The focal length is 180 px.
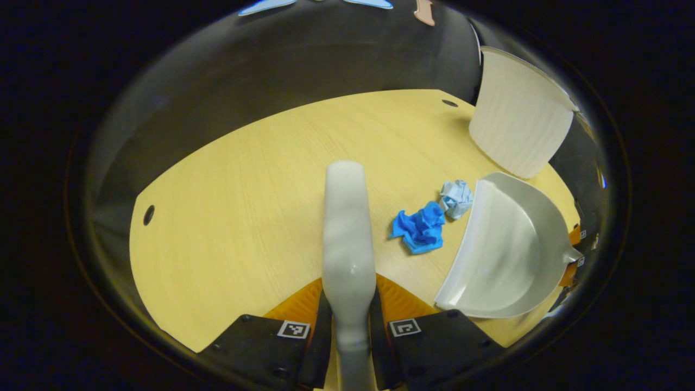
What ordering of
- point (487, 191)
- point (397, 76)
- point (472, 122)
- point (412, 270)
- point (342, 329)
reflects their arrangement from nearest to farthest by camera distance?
1. point (342, 329)
2. point (412, 270)
3. point (487, 191)
4. point (472, 122)
5. point (397, 76)

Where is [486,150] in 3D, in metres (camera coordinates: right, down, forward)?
(0.292, -0.116, 0.265)

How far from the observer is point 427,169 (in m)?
0.23

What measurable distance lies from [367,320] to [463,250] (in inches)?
5.38

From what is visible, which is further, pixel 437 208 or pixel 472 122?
pixel 472 122

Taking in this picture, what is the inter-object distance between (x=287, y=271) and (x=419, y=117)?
41.9cm

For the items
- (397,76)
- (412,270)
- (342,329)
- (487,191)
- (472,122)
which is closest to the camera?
(342,329)

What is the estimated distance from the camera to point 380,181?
216 mm

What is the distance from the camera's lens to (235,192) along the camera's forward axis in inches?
8.18

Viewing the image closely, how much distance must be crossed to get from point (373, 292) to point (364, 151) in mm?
217

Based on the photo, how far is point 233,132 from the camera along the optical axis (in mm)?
314

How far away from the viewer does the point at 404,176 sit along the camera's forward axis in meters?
0.22

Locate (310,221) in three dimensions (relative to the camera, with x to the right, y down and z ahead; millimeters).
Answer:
(-40, 27, 183)

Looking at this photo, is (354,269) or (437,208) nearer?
(354,269)

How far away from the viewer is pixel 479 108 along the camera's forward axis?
0.23 meters

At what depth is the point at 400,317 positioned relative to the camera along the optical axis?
0.07 m

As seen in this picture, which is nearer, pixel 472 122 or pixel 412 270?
pixel 412 270

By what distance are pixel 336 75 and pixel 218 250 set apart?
0.52 m

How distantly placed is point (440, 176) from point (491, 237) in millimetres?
123

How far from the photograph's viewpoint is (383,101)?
0.39 meters

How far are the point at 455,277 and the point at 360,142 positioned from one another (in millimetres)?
254

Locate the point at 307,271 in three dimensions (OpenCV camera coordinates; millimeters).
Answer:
(-38, 78, 150)

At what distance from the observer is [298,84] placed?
343 mm
